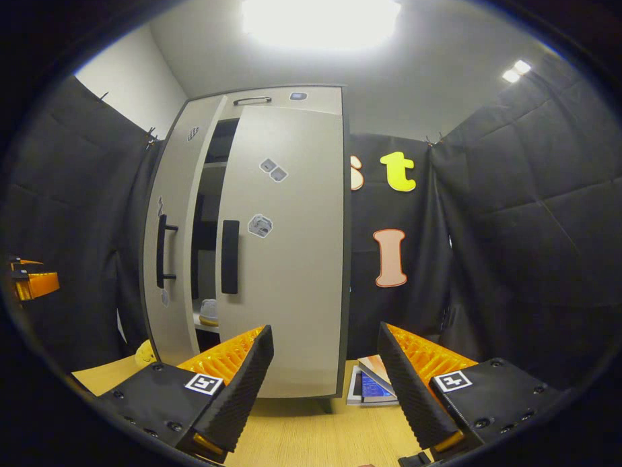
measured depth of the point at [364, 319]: 95.1 cm
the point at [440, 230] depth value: 98.8 cm
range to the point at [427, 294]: 93.9 cm
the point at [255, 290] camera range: 33.8 cm
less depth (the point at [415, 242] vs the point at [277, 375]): The point at [277, 375]
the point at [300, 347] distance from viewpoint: 34.3 cm
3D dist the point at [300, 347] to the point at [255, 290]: 14.7 cm
